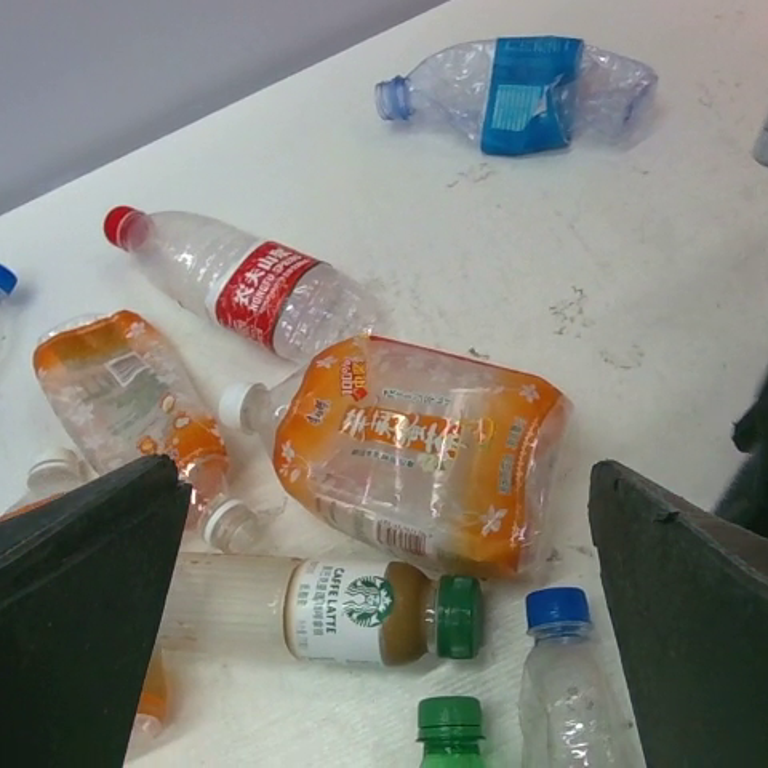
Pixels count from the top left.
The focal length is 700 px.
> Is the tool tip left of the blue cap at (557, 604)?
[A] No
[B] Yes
B
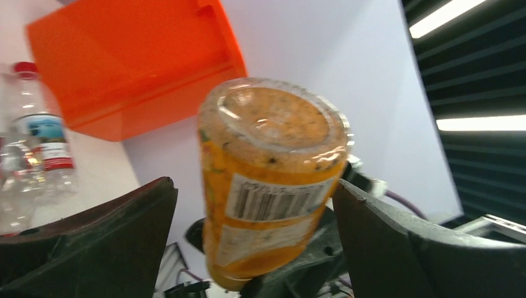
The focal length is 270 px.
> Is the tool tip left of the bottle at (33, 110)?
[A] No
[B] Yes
A
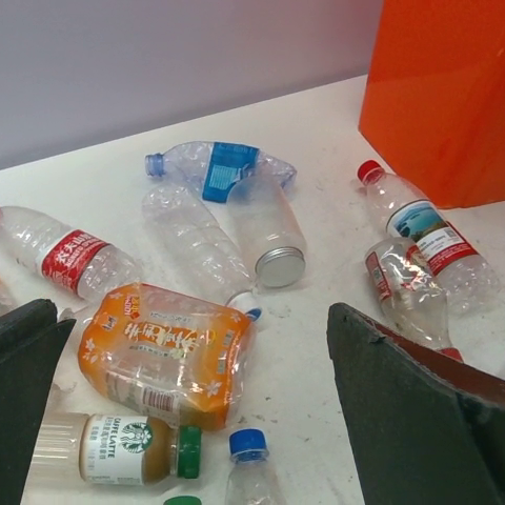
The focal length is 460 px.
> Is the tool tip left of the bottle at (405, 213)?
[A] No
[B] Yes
B
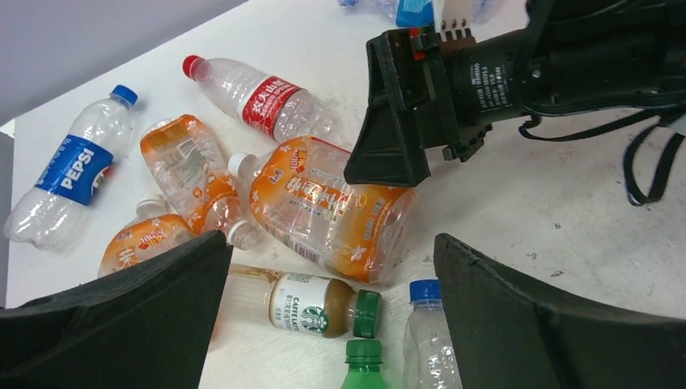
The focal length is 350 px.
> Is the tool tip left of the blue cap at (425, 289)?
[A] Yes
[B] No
A
